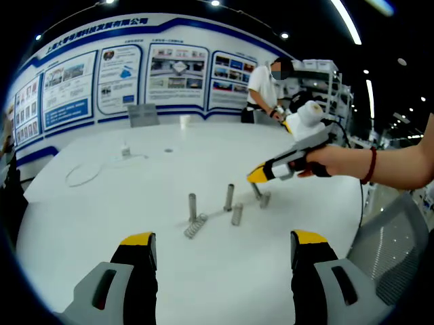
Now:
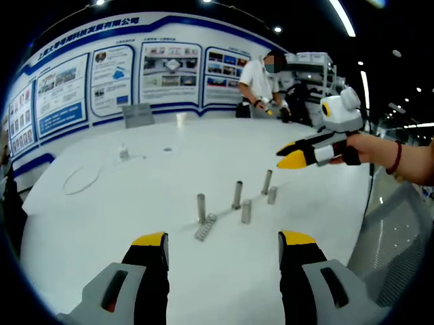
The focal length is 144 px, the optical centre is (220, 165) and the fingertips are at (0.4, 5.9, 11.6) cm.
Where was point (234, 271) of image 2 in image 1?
[220, 269]
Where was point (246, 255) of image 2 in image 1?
[233, 255]
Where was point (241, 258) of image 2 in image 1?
[228, 258]
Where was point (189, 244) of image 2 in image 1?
[179, 241]
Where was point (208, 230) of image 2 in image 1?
[198, 228]
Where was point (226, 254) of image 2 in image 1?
[213, 253]
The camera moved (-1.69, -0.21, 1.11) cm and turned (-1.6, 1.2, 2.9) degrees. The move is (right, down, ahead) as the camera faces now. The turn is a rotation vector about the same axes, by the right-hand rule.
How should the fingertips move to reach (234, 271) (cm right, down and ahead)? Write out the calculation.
In image 1: (220, 269)
Lens distortion: too large to triangulate
Depth ~ 15.3 cm
Right of the camera ~ 1.8 cm
Down from the camera ~ 14.0 cm
From the fingertips = (right, down, depth) - fingertips = (1.8, 14.0, 15.3) - (0.4, 5.9, 11.6) = (1.4, 8.1, 3.7) cm
Between the fingers? no
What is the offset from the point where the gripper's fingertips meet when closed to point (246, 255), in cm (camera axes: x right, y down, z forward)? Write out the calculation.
In image 1: (233, 255)
Lens distortion: too large to triangulate
Depth ~ 17.6 cm
Right of the camera ~ 3.7 cm
Down from the camera ~ 13.0 cm
From the fingertips = (right, down, depth) - fingertips = (3.7, 13.0, 17.6) - (0.4, 5.9, 11.6) = (3.3, 7.1, 6.0) cm
Between the fingers? no
